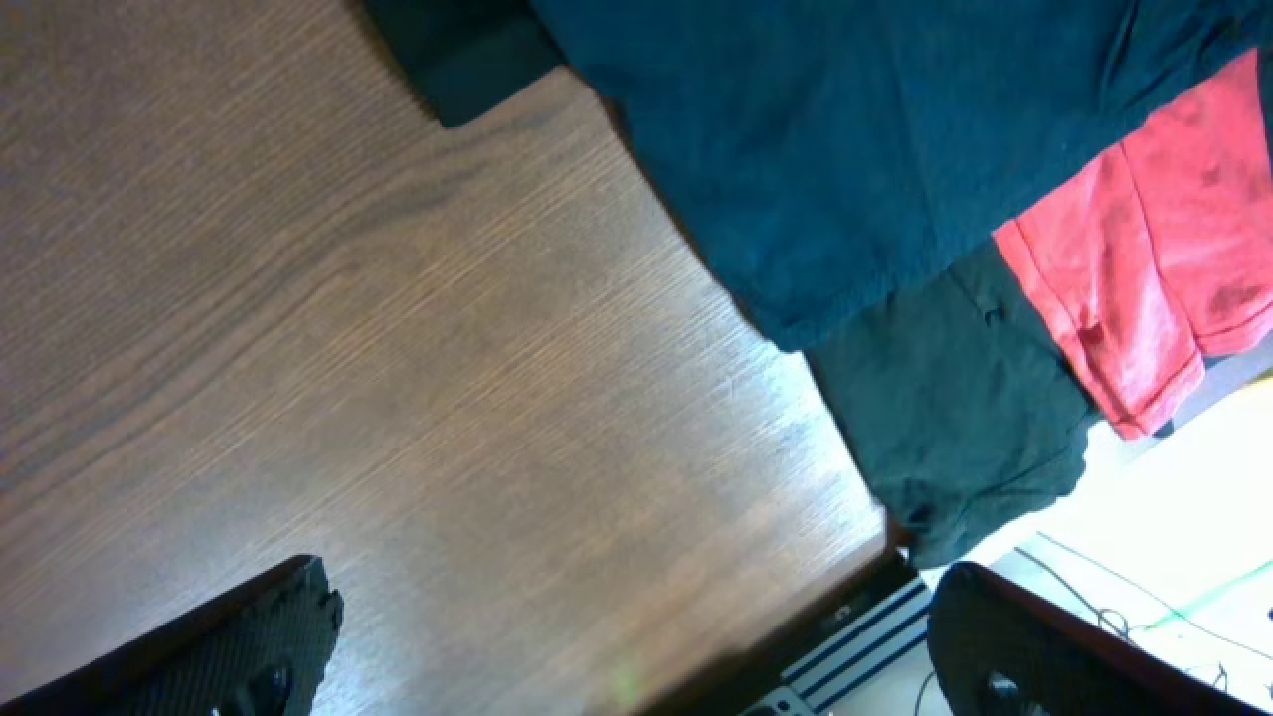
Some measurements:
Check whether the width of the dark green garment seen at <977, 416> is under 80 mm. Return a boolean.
false

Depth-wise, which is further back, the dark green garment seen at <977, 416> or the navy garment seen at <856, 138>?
the dark green garment

